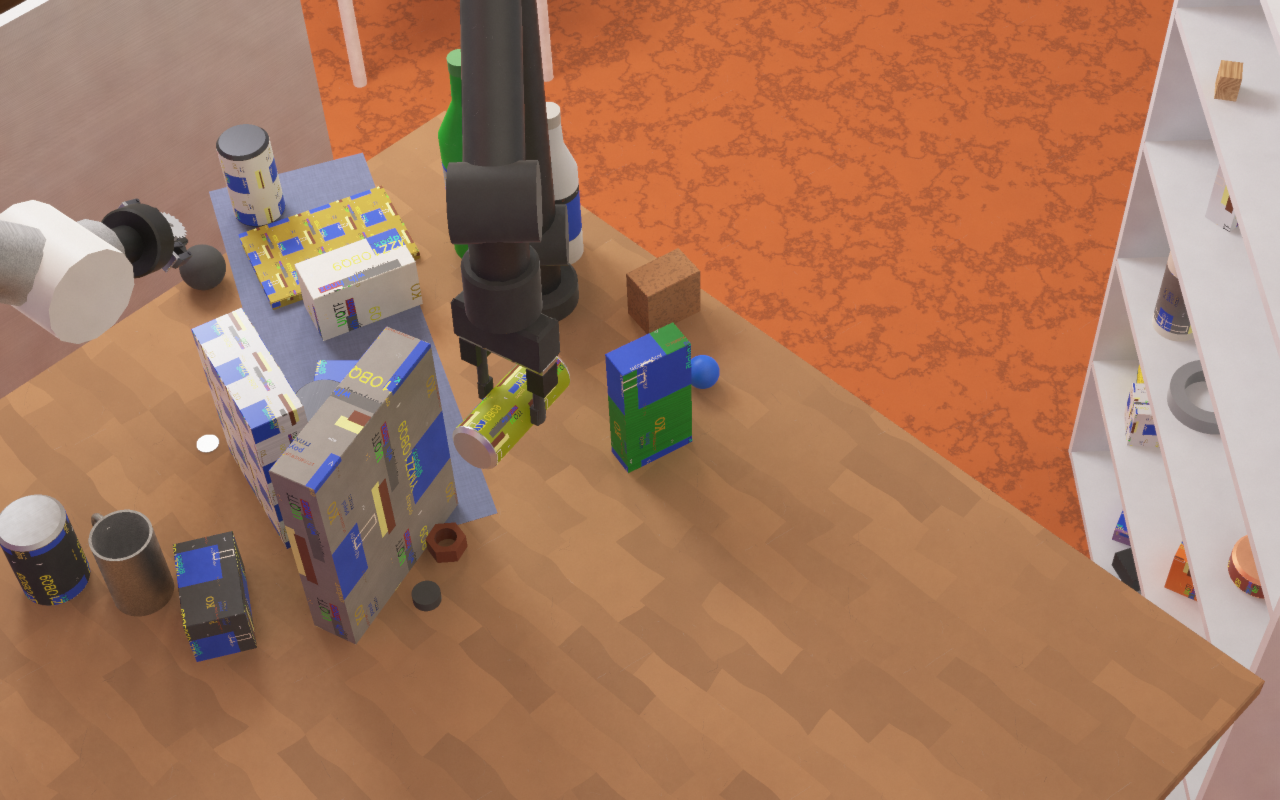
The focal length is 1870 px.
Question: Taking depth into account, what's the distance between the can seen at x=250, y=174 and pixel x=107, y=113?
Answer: 0.34 m

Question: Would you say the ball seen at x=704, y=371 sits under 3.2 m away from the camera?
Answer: yes

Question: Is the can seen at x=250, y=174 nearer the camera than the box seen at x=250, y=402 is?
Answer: no

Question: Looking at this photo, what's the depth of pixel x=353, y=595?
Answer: 1.94 m

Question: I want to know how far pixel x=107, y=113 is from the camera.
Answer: 2.54 m

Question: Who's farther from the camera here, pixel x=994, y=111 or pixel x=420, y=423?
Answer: pixel x=994, y=111

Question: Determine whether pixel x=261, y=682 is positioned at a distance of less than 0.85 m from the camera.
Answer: no

